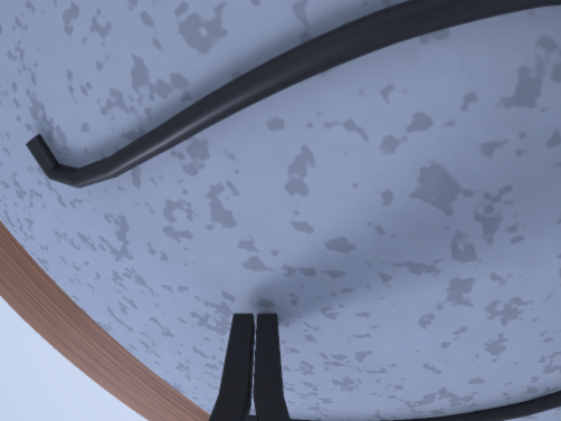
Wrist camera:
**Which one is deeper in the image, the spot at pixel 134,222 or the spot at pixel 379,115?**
the spot at pixel 134,222

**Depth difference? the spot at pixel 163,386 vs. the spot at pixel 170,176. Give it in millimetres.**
124mm

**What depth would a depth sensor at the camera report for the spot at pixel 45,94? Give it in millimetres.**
85mm

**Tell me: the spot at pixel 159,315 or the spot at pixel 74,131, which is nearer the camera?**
the spot at pixel 74,131

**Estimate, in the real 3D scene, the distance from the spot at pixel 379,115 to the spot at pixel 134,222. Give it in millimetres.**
81mm

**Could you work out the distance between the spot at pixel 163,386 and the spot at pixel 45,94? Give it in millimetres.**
203mm

